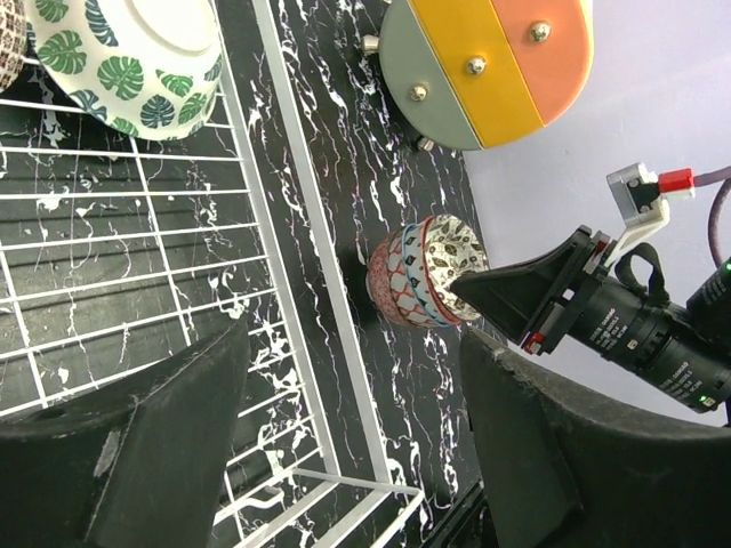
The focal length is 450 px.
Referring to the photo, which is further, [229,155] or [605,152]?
[605,152]

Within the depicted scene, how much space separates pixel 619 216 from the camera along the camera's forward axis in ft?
2.288

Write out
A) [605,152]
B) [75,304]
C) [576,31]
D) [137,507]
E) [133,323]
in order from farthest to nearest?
[605,152]
[576,31]
[133,323]
[75,304]
[137,507]

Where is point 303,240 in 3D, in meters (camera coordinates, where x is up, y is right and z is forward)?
(0.037, -0.054, 0.449)

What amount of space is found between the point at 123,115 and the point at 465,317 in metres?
0.337

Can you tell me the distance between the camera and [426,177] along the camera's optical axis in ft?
2.182

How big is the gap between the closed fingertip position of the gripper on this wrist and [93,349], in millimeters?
219

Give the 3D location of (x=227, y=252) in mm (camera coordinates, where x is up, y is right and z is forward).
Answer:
(20, -109, 378)

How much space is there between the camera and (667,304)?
0.319 meters

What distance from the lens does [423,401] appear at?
0.558 m

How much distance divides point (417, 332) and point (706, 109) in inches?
19.95

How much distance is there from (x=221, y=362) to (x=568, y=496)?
0.087 meters

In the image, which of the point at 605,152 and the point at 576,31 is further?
the point at 605,152

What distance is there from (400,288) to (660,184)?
230 millimetres

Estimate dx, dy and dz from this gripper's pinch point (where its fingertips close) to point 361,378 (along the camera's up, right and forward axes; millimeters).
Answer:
(-53, 5, 171)

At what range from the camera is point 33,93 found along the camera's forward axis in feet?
0.936

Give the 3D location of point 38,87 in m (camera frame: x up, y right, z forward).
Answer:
(0.124, -0.208, 0.288)

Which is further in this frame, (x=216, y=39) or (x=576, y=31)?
(x=576, y=31)

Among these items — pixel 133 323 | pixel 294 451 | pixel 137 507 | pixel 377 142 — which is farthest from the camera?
pixel 377 142

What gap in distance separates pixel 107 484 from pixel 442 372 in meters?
0.565

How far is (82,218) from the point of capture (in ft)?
0.967

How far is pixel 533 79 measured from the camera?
515mm

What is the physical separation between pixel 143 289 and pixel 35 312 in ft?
0.219

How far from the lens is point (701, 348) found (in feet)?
0.985

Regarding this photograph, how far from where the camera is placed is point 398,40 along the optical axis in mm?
539

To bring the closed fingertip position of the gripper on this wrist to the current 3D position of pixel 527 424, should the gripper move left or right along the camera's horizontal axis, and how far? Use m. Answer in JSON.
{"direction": "right", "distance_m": 0.036}

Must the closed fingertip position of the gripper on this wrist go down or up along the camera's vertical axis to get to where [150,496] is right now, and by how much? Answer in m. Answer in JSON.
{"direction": "down", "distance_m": 0.021}
